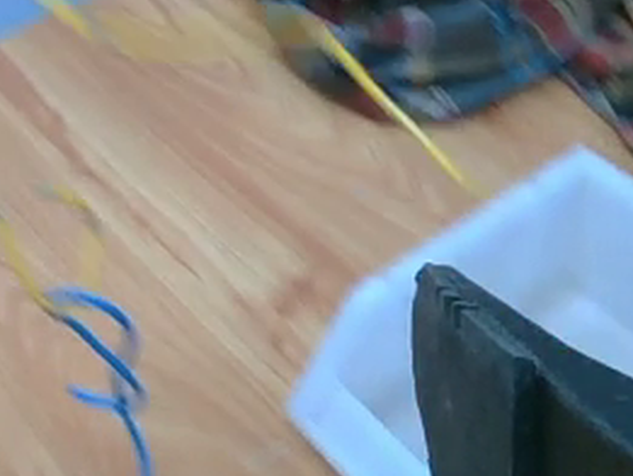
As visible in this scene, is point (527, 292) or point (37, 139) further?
point (37, 139)

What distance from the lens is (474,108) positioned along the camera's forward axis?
0.635 metres

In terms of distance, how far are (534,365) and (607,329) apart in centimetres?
44.2

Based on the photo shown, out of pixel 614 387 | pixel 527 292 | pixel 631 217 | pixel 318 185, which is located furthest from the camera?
pixel 318 185

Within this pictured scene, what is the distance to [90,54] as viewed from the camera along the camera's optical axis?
2.299 feet

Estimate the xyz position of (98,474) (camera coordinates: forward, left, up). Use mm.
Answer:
(481, 102, -108)

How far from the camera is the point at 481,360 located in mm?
117

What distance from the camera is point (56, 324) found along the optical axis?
0.541 meters

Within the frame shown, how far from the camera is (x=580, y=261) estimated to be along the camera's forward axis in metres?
0.534

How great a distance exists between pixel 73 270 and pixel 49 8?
0.924ft

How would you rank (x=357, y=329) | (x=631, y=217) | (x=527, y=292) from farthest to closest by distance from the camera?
(x=527, y=292), (x=631, y=217), (x=357, y=329)

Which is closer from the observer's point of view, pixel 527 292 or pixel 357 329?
pixel 357 329

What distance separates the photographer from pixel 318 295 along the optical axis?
1.808 feet

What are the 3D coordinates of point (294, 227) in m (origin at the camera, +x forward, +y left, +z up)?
(0.585, 0.014, 0.007)

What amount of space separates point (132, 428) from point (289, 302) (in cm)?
10.6

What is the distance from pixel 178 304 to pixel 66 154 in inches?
5.76

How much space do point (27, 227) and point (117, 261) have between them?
0.206 ft

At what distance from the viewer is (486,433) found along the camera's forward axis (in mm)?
114

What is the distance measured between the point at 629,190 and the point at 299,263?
17.3 centimetres

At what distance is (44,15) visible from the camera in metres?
0.761

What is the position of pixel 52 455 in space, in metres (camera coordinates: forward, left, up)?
(0.488, 0.125, -0.102)

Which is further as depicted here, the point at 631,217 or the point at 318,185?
the point at 318,185

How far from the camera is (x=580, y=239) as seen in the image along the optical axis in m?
0.524
